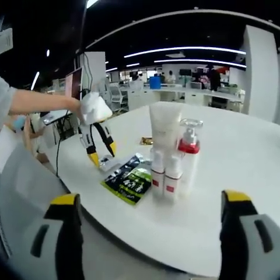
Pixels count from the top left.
The z-distance from the camera to point (83, 198) is 0.253 m.
The camera is separated from the upright white tube seen at (165, 129) by 0.204 m.
As the crow flies, point (67, 98) to the upright white tube seen at (165, 129) is 0.274 m.
